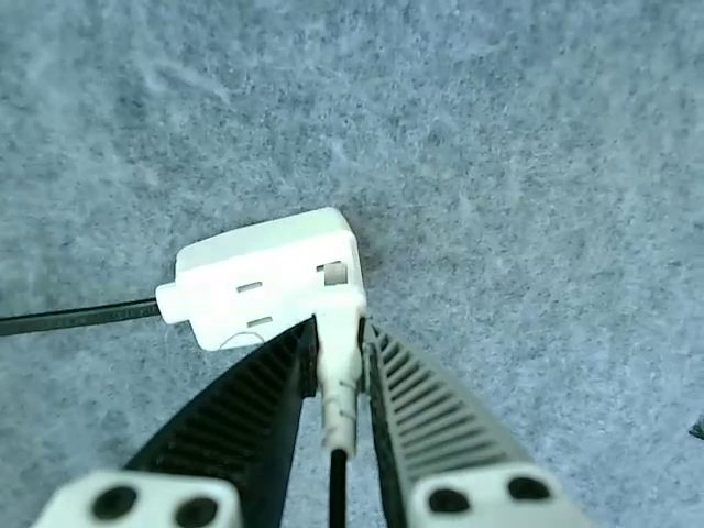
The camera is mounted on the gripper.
**Could you estimate how far the crosswise socket located at column 257, row 281 is from the camera? Answer in m.**
0.134 m

**Could you estimate how far the spot at pixel column 667, row 19 is from the camera? Answer in m.**
0.131 m

**Could you estimate how far the spot at pixel column 215, row 453 is from the camera? Answer in m.**
0.085 m

**Could you estimate how far the plug located at column 339, row 373 is from the camera? Answer in m.**
0.118 m

**Could you estimate how far the spot at pixel column 477, row 141 is from the camera? Answer in m.**
0.140 m

